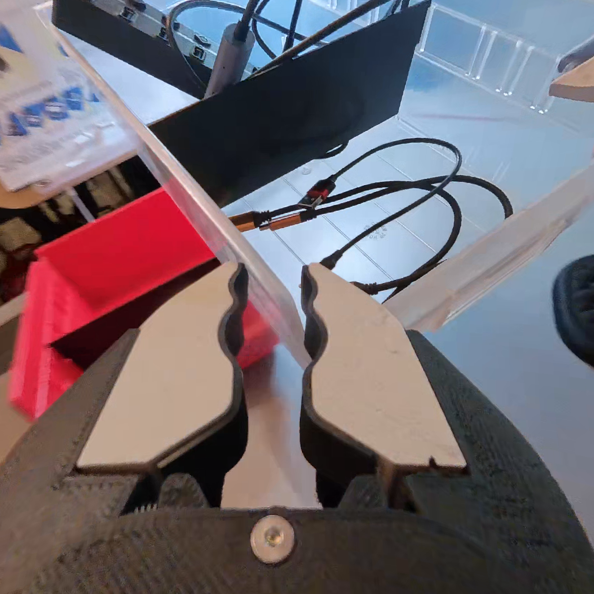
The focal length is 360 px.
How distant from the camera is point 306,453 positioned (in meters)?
0.077

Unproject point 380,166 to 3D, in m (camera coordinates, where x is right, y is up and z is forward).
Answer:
(0.062, 0.099, 0.279)

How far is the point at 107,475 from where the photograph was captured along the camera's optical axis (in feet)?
0.197

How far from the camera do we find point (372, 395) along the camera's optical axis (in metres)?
0.078

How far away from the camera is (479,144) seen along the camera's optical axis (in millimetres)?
249

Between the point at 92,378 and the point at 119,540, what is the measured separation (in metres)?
0.039

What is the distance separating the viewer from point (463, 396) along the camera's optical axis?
0.079m

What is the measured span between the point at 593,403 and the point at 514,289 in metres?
0.118

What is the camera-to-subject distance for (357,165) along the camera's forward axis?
0.284m

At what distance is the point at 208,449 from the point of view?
0.068m

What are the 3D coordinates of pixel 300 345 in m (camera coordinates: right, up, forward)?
(0.001, -0.020, 0.149)

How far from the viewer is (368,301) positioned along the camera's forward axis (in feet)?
0.350

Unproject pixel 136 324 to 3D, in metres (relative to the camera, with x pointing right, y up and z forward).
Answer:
(-0.172, -0.030, 0.374)

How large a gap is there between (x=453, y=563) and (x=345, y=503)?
0.053 feet

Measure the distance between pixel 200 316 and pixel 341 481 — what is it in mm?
53

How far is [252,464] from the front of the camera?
0.289 metres
